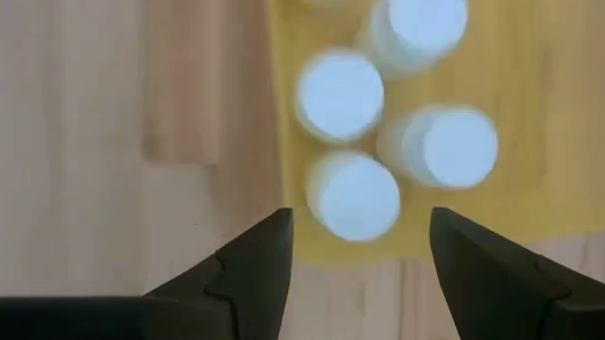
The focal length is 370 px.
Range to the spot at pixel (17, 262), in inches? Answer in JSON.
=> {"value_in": 8.9}
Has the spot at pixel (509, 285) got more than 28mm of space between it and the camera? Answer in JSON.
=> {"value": true}
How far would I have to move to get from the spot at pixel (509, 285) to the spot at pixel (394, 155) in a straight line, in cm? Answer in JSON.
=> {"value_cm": 14.2}
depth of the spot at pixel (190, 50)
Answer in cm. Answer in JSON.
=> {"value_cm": 22.1}
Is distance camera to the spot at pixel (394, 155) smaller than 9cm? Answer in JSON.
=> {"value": false}
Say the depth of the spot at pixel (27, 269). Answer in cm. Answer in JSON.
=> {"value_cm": 22.7}
